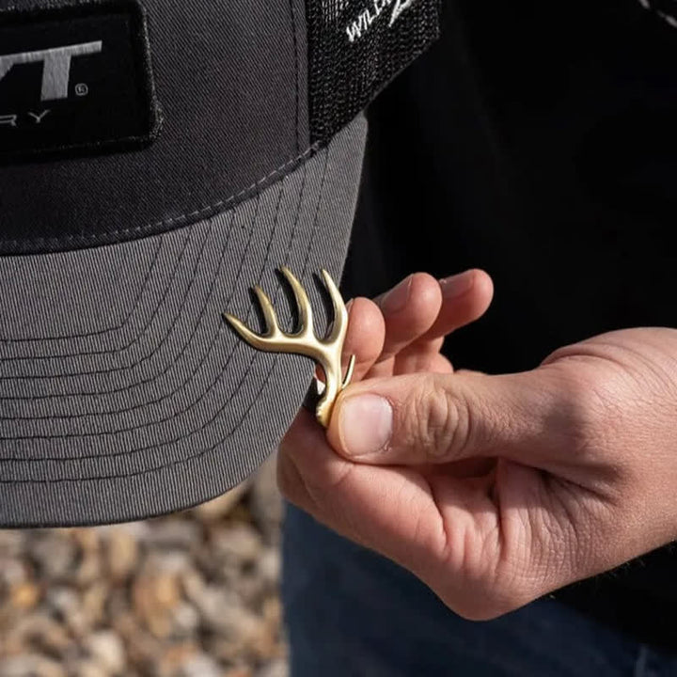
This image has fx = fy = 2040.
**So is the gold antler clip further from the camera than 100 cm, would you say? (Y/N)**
N

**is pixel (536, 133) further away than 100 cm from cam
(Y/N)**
N

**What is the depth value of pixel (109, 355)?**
54.9 cm

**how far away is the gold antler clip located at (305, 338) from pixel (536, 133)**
11.8 cm

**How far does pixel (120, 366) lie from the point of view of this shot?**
54.8 cm

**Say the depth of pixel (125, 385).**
54.7 cm

